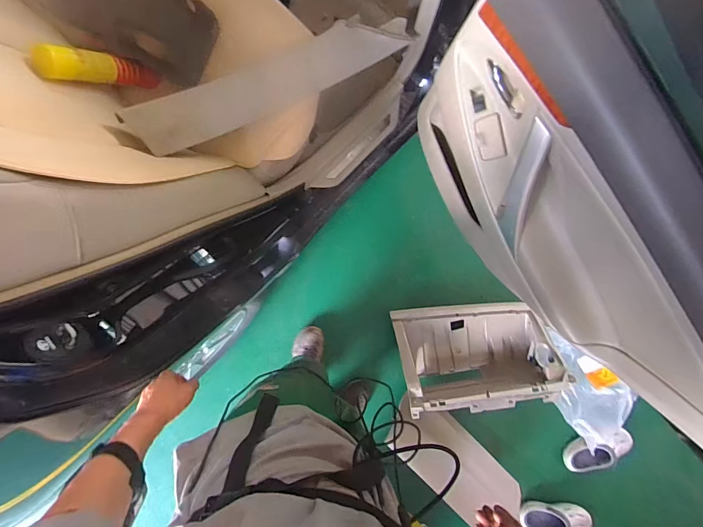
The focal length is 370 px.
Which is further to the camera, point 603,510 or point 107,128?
point 603,510

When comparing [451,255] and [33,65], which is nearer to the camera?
[33,65]

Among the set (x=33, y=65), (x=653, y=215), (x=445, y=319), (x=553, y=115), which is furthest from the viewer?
(x=445, y=319)

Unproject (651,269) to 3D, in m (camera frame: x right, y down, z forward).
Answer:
(0.450, 0.009, 0.556)

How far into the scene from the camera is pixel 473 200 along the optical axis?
864 mm

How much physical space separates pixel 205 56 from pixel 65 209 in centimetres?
62.1

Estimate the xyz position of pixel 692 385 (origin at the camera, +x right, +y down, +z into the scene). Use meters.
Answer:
(0.539, 0.194, 0.586)

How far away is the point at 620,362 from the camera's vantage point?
719 mm

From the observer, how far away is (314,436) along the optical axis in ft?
1.870

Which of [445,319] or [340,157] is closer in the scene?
[340,157]

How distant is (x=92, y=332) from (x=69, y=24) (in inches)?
33.17

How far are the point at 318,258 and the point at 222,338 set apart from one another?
0.451m

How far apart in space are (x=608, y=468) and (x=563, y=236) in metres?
1.260

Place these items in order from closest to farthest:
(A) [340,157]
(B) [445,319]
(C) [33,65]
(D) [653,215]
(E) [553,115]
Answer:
(D) [653,215] < (E) [553,115] < (C) [33,65] < (A) [340,157] < (B) [445,319]

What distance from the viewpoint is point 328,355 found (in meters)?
1.451

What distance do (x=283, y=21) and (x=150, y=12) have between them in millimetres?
319

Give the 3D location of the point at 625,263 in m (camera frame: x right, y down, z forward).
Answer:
(0.459, 0.000, 0.621)

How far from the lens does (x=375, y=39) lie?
954 millimetres

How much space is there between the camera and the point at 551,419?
1.471 m

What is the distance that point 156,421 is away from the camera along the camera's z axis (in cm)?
52.6

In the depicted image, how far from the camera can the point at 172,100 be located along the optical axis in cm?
75.9

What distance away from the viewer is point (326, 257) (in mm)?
1429

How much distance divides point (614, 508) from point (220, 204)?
182.7 cm
